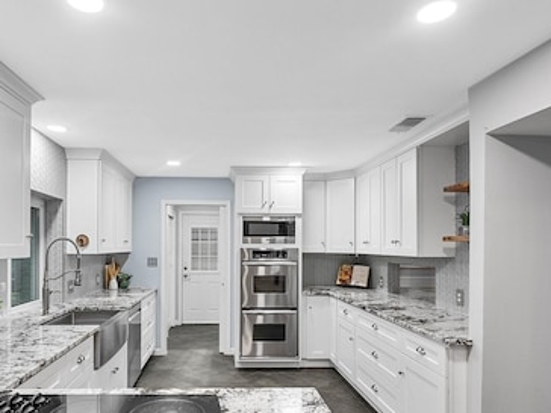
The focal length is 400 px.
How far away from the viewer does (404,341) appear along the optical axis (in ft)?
9.96

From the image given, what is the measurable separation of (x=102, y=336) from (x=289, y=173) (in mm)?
2950

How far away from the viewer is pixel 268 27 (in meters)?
1.83

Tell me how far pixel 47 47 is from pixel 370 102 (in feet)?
6.38

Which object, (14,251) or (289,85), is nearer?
(14,251)

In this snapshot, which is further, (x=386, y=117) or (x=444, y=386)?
(x=386, y=117)

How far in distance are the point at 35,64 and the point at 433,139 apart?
2.90 metres

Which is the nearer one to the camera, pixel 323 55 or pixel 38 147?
pixel 323 55

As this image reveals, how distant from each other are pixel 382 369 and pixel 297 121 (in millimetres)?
2155

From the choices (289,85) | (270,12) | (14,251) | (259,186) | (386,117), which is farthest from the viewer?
(259,186)

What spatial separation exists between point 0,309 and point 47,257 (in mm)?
784

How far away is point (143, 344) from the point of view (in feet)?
14.2

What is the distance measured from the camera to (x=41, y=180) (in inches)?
132

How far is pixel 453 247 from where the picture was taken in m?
3.62

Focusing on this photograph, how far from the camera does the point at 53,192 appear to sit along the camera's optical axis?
358 cm

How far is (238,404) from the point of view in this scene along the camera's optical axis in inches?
51.6

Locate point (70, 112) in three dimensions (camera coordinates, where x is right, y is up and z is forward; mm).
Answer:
(-1486, 664, 2820)

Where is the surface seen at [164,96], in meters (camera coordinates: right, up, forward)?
(-0.72, 0.69, 2.57)

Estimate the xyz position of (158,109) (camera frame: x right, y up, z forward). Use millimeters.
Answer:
(-836, 664, 2817)

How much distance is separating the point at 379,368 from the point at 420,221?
1311 mm

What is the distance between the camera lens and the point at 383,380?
3.38 m

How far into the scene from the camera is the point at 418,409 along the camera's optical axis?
2769 mm

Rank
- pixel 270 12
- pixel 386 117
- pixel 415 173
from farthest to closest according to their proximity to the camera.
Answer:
pixel 415 173
pixel 386 117
pixel 270 12
